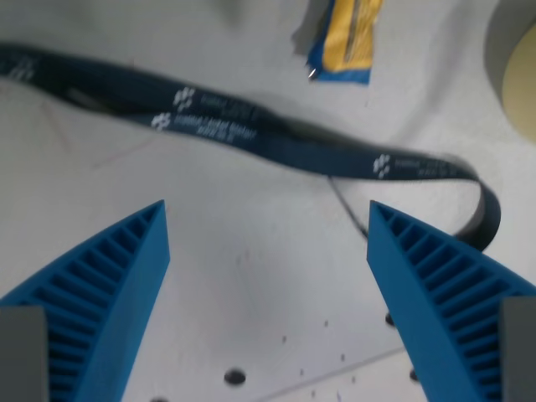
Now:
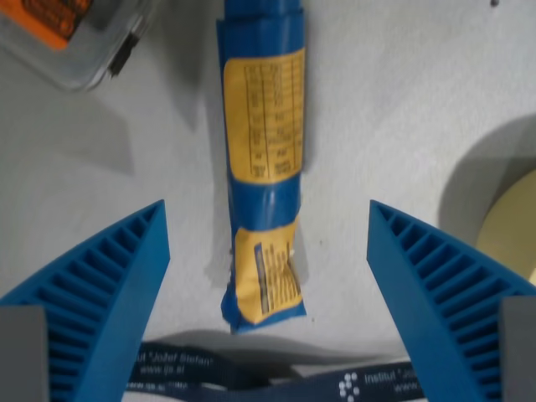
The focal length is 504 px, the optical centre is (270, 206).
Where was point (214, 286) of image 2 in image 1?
[297, 52]
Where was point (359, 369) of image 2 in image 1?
[392, 154]
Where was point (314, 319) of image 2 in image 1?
[367, 104]
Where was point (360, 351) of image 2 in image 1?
[395, 143]
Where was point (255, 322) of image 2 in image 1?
[334, 71]
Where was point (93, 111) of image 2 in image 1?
out of view
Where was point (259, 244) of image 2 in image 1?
out of view
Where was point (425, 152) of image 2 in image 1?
out of view
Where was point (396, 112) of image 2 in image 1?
out of view
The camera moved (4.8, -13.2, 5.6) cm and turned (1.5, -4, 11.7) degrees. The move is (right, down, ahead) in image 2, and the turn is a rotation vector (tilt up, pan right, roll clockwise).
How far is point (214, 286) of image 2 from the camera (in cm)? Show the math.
Match in image 1: (297, 52)
Lens distortion: small
With the camera's turn undone = (297, 52) rotated by (-1.5, 4, -11.7) degrees = (301, 60)
Parallax in y = 60 - 286 = -226 px
Pixels from centre = 60 - 206 = -146 px
Depth = (focal length * move down - pixels from centre * move ahead) / parallax = (504 * (-13.2) - (-146) * 5.6) / (-226) = (-6652.8 - (-817.6)) / (-226) = -5835.2 / (-226) = 25.8 cm
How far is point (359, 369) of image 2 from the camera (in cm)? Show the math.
Match in image 1: (392, 154)
Lens distortion: small
With the camera's turn undone = (392, 154) rotated by (-1.5, 4, -11.7) degrees = (417, 139)
Parallax in y = 139 - 369 = -230 px
Pixels from centre = 139 - 206 = -67 px
Depth = (focal length * move down - pixels from centre * move ahead) / parallax = (504 * (-13.2) - (-67) * 5.6) / (-230) = (-6652.8 - (-375.2)) / (-230) = -6277.6 / (-230) = 27.3 cm
